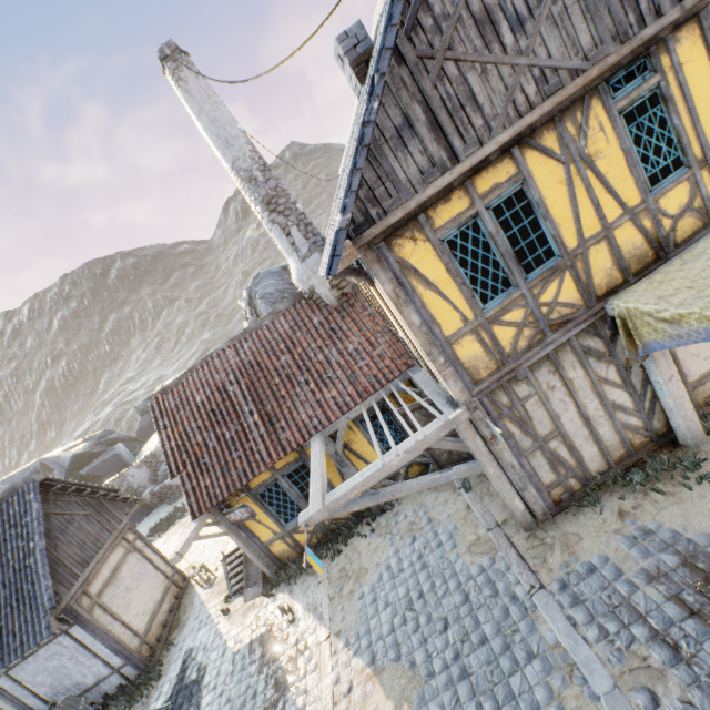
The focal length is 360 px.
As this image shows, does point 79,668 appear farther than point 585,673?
Yes

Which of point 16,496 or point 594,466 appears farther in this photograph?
point 16,496

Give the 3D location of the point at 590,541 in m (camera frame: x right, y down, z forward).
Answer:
(3.84, 3.04, 5.78)

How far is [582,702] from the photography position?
4.35 m

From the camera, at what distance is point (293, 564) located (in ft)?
31.0

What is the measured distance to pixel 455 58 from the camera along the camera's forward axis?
4.36 m

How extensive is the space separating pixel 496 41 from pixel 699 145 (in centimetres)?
352

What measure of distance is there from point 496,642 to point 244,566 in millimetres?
7349

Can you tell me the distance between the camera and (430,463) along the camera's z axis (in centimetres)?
943

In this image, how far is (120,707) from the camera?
880 centimetres

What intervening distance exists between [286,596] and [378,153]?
9.89m

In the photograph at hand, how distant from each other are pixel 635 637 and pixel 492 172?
6419 millimetres

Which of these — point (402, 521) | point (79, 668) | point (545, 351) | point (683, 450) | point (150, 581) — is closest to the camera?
point (545, 351)

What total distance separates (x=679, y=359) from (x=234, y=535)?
33.6ft

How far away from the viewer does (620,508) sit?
19.5ft

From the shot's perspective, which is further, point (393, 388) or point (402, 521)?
point (402, 521)

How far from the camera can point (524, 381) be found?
5.82m

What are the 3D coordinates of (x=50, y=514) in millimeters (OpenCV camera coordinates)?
(-8451, 4418, 9852)

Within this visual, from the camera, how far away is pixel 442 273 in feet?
17.2

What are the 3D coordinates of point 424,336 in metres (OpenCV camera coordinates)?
(1.06, -0.28, 5.45)

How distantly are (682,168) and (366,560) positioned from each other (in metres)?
9.39

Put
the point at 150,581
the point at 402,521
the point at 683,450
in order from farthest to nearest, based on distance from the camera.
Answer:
the point at 150,581 > the point at 402,521 > the point at 683,450

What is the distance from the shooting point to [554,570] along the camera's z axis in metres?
5.75
